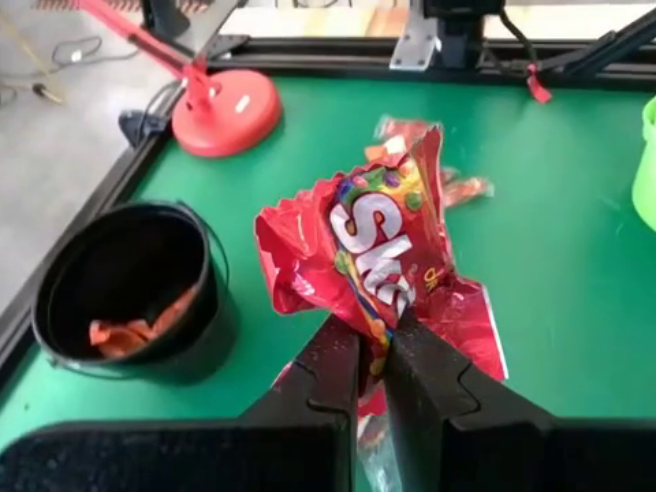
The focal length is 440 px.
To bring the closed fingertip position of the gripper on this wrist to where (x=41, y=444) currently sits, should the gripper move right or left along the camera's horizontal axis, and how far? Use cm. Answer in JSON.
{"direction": "left", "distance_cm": 3.3}

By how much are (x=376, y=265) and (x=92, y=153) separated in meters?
2.281

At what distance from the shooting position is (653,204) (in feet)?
1.268

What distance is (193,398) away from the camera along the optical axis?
39.6 centimetres

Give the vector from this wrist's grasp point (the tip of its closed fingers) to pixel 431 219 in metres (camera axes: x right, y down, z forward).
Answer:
(0.013, -0.026, -0.008)

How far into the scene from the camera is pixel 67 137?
215.4cm

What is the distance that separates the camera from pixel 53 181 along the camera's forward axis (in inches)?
78.42

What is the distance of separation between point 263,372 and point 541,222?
301mm

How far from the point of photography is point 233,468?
36 mm

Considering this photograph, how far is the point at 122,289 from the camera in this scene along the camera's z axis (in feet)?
1.397

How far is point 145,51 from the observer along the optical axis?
0.521m

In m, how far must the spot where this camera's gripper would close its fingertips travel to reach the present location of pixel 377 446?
0.270

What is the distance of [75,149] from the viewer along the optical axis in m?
2.085

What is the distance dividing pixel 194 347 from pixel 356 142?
0.315m

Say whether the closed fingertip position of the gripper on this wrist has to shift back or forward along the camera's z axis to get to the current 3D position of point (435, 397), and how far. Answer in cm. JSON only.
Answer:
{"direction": "back", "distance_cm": 4.6}

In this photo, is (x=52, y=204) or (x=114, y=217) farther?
(x=52, y=204)

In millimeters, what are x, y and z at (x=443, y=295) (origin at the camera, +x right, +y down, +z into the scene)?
(29, 12, 110)

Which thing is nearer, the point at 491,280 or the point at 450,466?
the point at 450,466

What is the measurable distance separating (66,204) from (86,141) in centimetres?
39.4

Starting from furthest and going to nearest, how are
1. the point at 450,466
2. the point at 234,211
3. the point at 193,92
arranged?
1. the point at 193,92
2. the point at 234,211
3. the point at 450,466

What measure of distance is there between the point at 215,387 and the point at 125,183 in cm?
30.1

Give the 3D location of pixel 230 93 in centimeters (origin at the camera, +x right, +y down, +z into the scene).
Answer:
(-13.0, -20.2, 58.9)

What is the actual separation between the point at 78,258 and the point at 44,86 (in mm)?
2622

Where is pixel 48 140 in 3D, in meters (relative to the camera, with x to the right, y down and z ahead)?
(-1.381, -0.523, 2.179)

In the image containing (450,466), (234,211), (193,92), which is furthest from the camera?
(193,92)

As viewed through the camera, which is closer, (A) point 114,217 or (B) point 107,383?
(A) point 114,217

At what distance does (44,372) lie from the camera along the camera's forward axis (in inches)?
17.36
